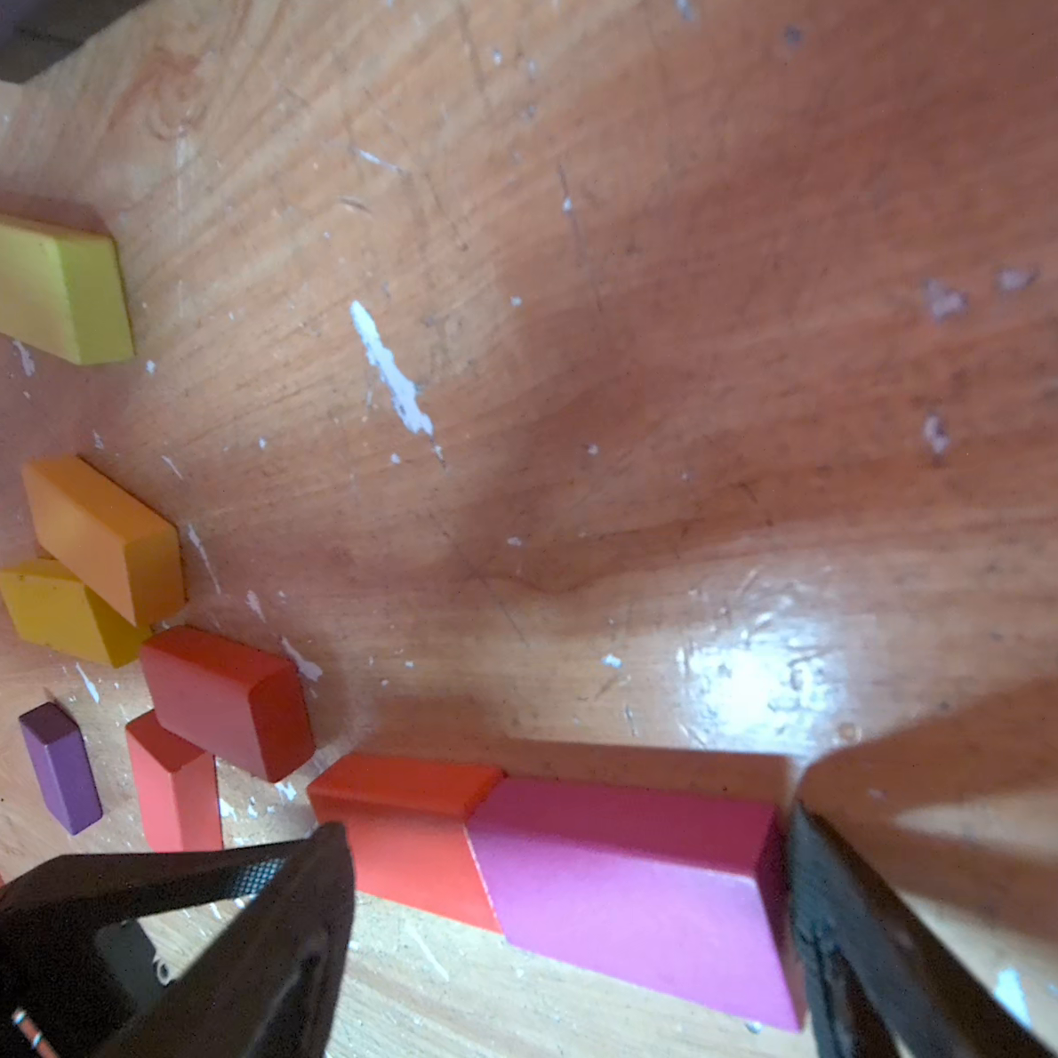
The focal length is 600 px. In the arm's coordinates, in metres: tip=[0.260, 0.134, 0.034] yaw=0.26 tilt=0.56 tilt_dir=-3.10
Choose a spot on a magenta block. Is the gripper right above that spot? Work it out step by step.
Magenta block: at (636, 891)
Spot straight below the gripper: (610, 803)
Error right in the image: about 0.008 m
Error up in the image: about -0.009 m
Image right, in the arm's axes = (cos(yaw), sin(yaw)) = (cos(0.26), sin(0.26)) = (0.966, 0.257)
Image up, in the arm's axes = (-sin(yaw), cos(yaw)) = (-0.257, 0.966)
Move = error right * image right + error up * image up = 0.008 * (0.966, 0.257) + (-0.009) * (-0.257, 0.966) = (0.010, -0.007) m
New position = tip + move = (0.260, 0.134) + (0.010, -0.007) = (0.270, 0.127) m
Length of the move = sqrt(0.010^2 + (-0.007)^2) = 0.012 m
Lined up (within 0.02 m)? 0.012 < 0.02, so yes
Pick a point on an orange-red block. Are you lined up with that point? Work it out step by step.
Orange-red block: at (409, 837)
Spot straight below the gripper: (610, 803)
Error right in the image: about -0.045 m
Error up in the image: about -0.025 m
Image right, in the arm's axes = (cos(yaw), sin(yaw)) = (cos(0.26), sin(0.26)) = (0.966, 0.257)
Image up, in the arm's axes = (-sin(yaw), cos(yaw)) = (-0.257, 0.966)
Move = error right * image right + error up * image up = -0.045 * (0.966, 0.257) + (-0.025) * (-0.257, 0.966) = (-0.037, -0.036) m
New position = tip + move = (0.260, 0.134) + (-0.037, -0.036) = (0.223, 0.098) m
Length of the move = sqrt((-0.037)^2 + (-0.036)^2) = 0.052 m
Lined up (within 0.02 m)? 0.052 >= 0.02, so no
